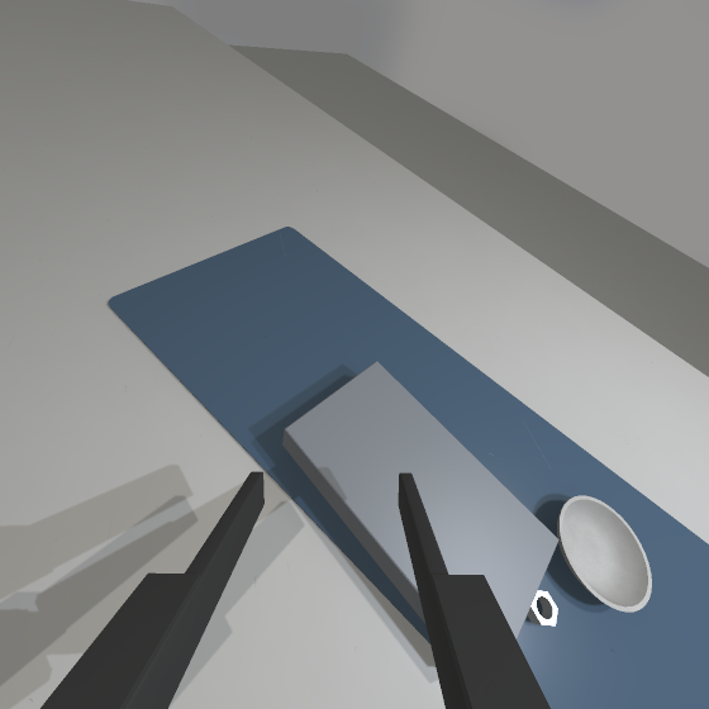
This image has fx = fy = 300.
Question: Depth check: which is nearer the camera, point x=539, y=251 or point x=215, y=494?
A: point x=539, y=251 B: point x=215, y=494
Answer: B

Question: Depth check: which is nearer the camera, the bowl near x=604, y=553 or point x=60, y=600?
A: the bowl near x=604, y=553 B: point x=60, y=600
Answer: B

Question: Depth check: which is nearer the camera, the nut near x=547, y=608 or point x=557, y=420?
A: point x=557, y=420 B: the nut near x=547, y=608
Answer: B

